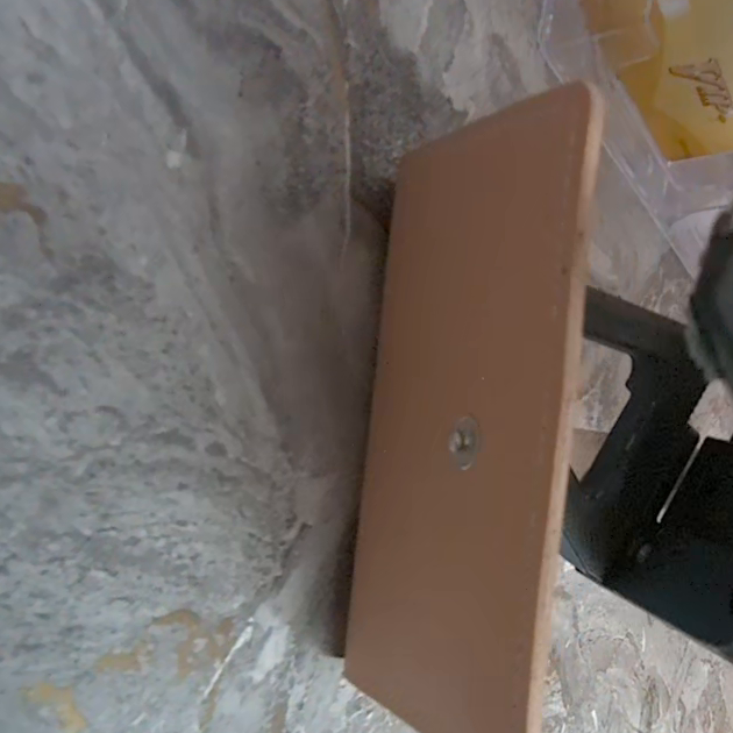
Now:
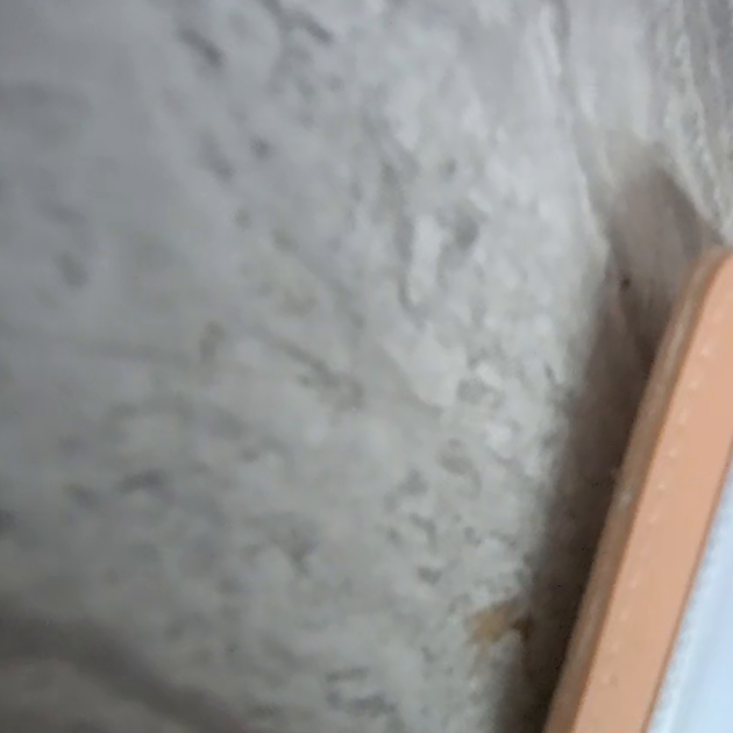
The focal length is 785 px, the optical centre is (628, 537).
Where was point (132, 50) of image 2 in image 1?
out of view
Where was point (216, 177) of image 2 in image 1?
out of view
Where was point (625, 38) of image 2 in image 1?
out of view
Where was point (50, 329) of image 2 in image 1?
out of view
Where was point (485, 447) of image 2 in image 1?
out of view
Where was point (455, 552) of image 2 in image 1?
out of view
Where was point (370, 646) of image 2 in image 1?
out of view
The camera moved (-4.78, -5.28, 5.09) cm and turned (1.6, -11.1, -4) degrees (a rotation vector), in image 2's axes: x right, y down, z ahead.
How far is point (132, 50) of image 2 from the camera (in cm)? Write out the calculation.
In image 1: out of view, so can't triangulate
Depth: about 3.9 cm
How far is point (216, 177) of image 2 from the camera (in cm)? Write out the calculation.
In image 1: out of view, so can't triangulate
Depth: about 4.4 cm
